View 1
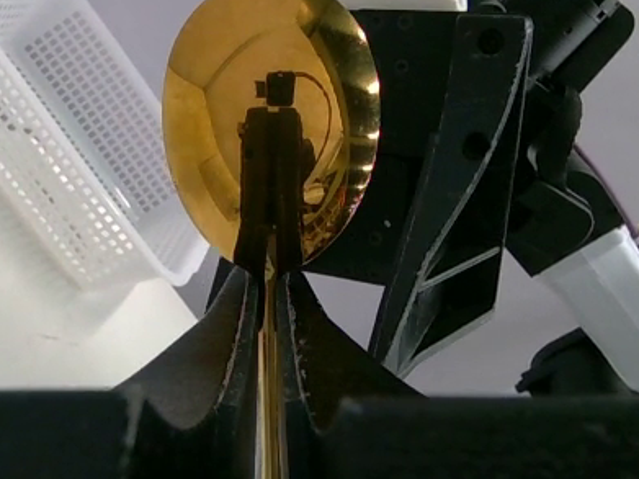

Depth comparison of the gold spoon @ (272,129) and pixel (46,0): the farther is pixel (46,0).
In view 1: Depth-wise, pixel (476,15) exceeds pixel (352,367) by 11 cm.
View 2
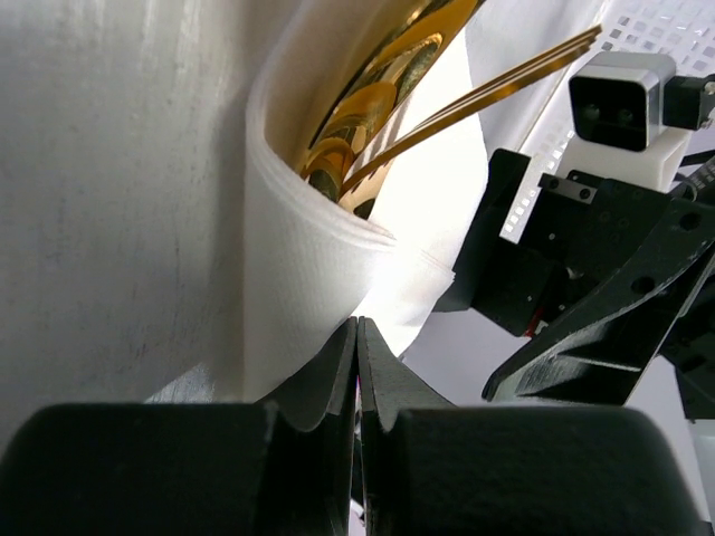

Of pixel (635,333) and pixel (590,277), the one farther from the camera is pixel (590,277).
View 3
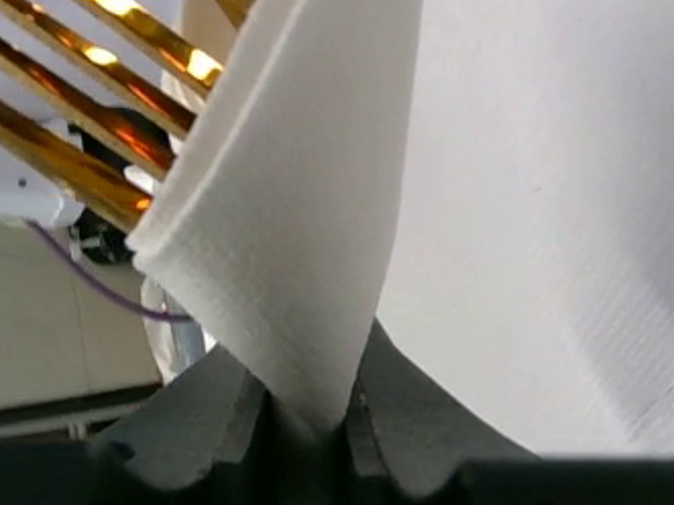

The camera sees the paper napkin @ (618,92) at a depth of 26 cm.
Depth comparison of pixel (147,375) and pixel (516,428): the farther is pixel (147,375).
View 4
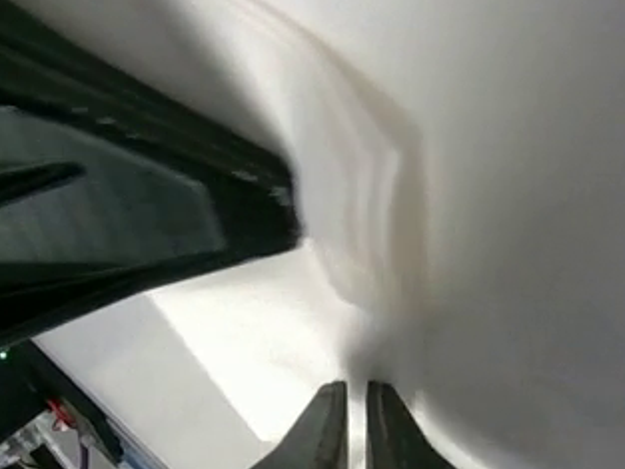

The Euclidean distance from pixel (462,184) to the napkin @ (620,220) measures 2 cm.
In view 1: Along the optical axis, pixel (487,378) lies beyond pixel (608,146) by 12 cm.
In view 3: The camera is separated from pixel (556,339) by 31 cm.
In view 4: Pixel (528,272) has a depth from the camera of 10 cm.
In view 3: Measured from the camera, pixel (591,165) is 28 cm away.
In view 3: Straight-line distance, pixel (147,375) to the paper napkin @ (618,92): 285 cm.
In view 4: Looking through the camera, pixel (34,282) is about 13 cm away.
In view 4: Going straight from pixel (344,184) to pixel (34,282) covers 6 cm.
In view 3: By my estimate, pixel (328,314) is 9 cm from the camera.
